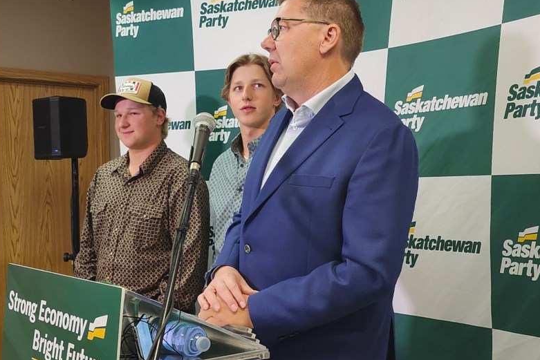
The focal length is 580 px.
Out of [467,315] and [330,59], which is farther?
[467,315]

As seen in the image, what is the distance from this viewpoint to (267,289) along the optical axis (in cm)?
132

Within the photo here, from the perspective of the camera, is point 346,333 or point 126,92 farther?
point 126,92

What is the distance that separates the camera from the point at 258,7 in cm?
294

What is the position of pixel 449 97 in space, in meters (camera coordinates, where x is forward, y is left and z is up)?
(2.19, -0.68, 0.31)

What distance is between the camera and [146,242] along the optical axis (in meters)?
2.48

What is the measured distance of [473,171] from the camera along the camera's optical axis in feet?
6.94

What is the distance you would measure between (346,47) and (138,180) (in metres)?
1.37

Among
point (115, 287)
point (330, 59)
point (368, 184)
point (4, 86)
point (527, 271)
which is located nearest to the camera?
point (115, 287)

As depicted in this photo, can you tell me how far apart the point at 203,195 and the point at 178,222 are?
1.47 meters

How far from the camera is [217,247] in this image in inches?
101

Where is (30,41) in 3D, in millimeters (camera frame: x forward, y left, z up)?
(4313, 1739, 1010)

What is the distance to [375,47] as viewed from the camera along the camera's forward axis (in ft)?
8.04

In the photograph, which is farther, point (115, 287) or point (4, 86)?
point (4, 86)

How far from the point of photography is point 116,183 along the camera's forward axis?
2678 millimetres

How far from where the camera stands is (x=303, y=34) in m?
1.53

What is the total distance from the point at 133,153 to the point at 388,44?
125 centimetres

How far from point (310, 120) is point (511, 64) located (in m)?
0.91

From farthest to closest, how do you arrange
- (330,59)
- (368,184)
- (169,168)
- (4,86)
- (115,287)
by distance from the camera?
(4,86)
(169,168)
(330,59)
(368,184)
(115,287)

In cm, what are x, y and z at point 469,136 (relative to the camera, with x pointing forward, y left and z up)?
(213, -74, 16)

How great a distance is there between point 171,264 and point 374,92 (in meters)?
1.57

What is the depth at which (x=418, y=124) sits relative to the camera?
90.1 inches

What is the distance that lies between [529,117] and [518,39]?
0.28 meters
